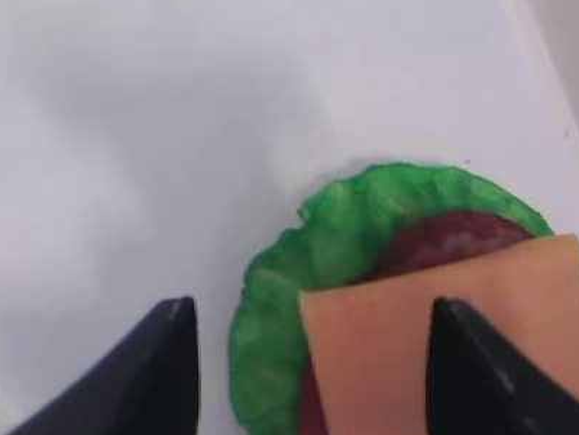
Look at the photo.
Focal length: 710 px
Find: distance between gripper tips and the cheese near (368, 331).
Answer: It measures 1.8 inches.
